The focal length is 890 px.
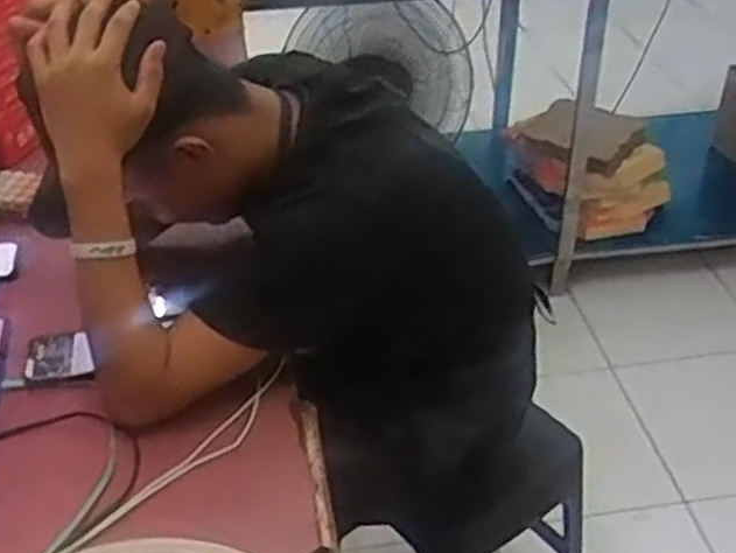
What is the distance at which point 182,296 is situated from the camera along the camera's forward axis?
3.474ft

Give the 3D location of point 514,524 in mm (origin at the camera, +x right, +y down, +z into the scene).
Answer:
(215, 362, 1306)

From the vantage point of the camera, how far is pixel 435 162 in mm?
1022

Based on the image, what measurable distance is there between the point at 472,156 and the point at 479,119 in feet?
1.073

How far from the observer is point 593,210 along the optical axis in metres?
2.263

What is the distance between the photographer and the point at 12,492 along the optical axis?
0.842 metres

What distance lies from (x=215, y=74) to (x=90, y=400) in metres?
0.355

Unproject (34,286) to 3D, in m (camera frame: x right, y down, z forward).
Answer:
(-0.411, 0.012, 1.092)

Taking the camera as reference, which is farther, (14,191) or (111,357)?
(14,191)

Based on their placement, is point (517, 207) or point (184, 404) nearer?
point (184, 404)

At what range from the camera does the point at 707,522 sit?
1.807 metres

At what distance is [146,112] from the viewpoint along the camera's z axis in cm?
81.1

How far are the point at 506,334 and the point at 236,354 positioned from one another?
0.376 meters

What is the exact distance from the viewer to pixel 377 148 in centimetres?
96.9

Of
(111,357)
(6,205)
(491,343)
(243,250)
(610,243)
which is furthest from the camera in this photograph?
(610,243)

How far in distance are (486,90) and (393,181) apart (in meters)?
1.854

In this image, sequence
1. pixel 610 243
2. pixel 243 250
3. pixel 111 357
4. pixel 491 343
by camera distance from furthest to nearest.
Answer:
pixel 610 243
pixel 491 343
pixel 243 250
pixel 111 357

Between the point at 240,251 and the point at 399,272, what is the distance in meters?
0.182

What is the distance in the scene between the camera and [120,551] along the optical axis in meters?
0.515

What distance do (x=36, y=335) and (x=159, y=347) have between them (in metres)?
0.248

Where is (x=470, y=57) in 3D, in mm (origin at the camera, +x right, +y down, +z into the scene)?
(287, -611, 2524)

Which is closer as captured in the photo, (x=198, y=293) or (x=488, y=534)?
(x=198, y=293)

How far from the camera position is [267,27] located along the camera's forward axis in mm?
1860
